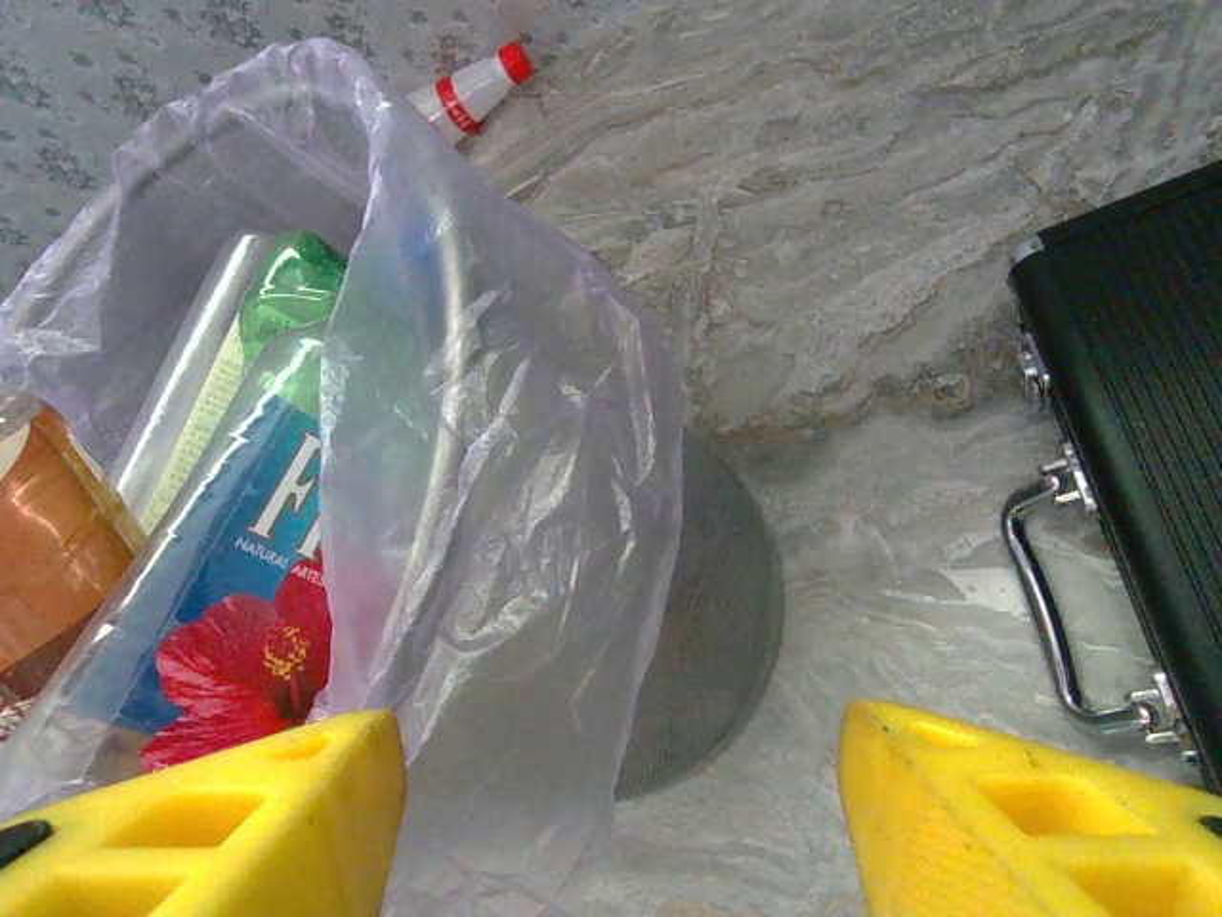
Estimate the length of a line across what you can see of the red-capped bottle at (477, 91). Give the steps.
Actual span ≈ 4.2 cm
Opposite edges: (464, 67), (488, 112)
Apparent span = √((488 - 464)² + (112 - 67)²) = 51 px
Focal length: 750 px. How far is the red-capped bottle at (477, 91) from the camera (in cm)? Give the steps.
Depth = focal length × actual span / apparent span = 750 × 4.2 / 51 = 61.8 cm
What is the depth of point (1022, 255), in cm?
31.3
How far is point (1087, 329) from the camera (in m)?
0.29
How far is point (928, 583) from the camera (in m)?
0.35
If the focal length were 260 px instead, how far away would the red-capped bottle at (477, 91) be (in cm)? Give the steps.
Depth = focal length × actual span / apparent span = 260 × 4.2 / 51 = 21.4 cm
